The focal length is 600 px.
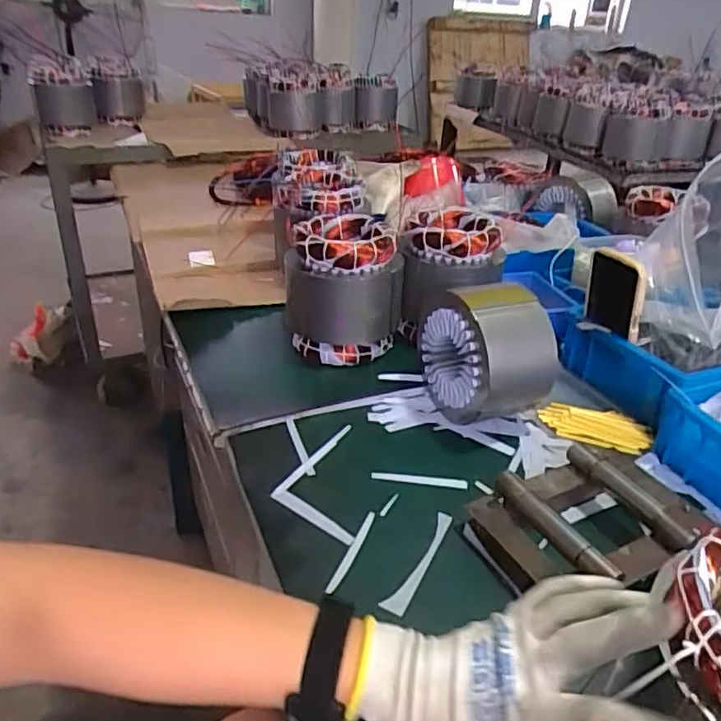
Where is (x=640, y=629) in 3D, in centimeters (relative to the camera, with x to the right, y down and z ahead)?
(13.4, 12.8, 28.9)

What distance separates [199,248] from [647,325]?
0.810m

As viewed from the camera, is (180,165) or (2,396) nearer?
(180,165)

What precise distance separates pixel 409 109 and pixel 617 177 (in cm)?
80.4

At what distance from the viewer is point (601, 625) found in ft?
0.990

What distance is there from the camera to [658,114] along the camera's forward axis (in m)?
1.640

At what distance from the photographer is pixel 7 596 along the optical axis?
32.2 cm

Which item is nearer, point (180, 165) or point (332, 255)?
point (332, 255)

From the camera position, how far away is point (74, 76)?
1.712m

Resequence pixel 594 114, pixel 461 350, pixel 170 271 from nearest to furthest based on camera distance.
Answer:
1. pixel 461 350
2. pixel 170 271
3. pixel 594 114

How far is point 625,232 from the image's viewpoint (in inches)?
39.60

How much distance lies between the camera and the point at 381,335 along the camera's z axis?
80.8 cm

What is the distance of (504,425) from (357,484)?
0.204m

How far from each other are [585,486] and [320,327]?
446 millimetres

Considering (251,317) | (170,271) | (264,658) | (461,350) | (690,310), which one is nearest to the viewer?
(264,658)

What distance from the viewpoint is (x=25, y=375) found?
221.3cm

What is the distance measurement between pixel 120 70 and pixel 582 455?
6.246 ft

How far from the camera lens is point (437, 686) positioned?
337 mm

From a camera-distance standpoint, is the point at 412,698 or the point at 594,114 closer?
the point at 412,698

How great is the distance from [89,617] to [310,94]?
70.93 inches

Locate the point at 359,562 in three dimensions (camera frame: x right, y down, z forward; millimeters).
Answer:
(-1, 179, 539)

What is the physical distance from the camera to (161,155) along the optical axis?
5.667 ft

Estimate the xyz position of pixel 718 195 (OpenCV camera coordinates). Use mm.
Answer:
(462, -213, 772)
